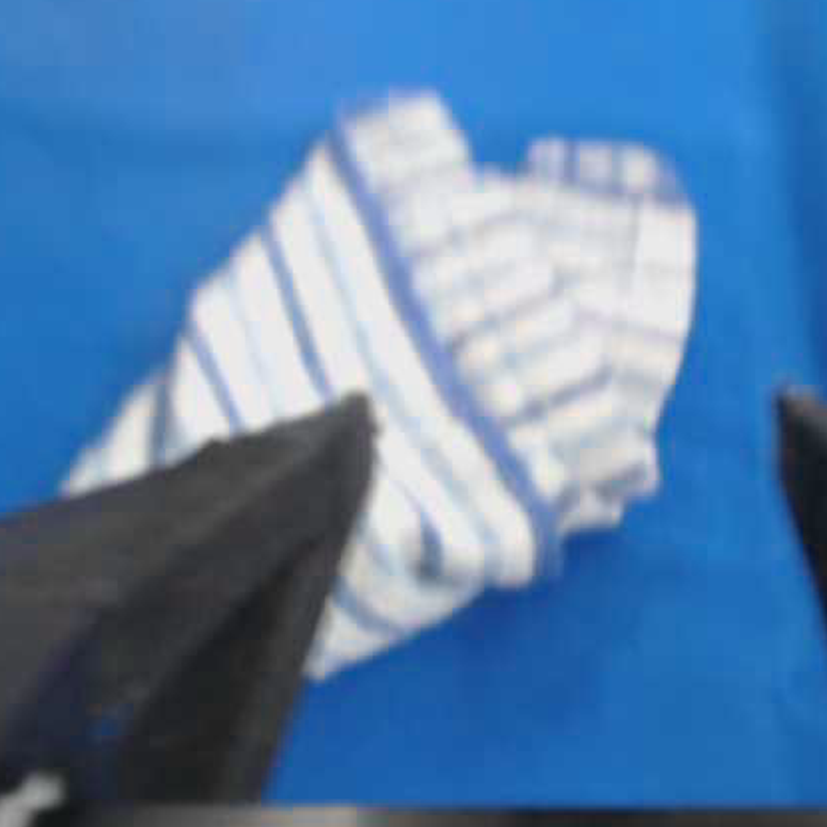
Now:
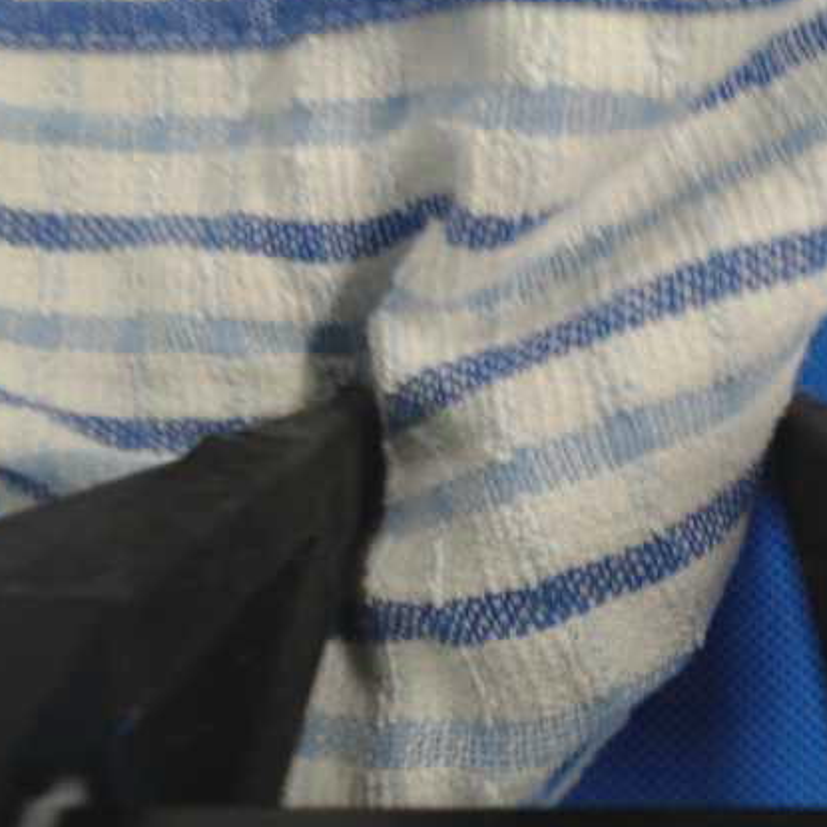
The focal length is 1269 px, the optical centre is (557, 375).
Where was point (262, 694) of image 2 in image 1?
on the gripper
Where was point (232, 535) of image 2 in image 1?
on the gripper
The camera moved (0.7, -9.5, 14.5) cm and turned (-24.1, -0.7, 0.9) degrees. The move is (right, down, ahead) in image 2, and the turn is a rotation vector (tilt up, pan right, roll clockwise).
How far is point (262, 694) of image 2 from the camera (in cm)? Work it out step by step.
Same point in image 1: it moves with the camera, so can't triangulate
Estimated depth ~ 13.0 cm
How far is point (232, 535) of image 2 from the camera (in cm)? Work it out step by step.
Same point in image 1: it moves with the camera, so can't triangulate
Estimated depth ~ 11.4 cm
